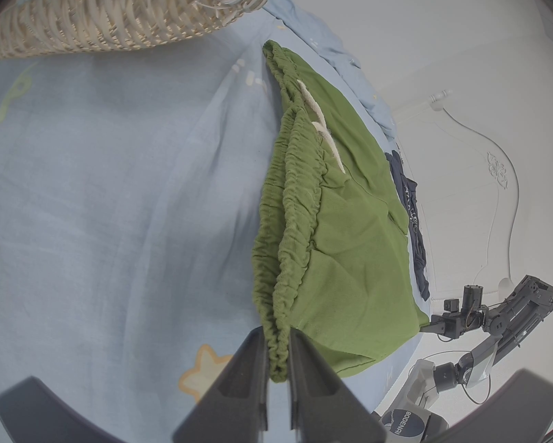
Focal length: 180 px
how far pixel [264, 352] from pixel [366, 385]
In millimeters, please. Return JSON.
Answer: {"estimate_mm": 207}
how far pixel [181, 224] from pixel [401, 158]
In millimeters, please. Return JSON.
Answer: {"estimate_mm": 1303}
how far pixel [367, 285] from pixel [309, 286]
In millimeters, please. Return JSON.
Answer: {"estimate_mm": 52}
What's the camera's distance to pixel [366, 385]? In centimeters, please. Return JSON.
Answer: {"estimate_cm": 15.1}
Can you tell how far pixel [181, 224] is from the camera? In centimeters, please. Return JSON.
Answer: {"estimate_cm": 8.4}
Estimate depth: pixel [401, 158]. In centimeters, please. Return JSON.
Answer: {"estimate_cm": 97.8}
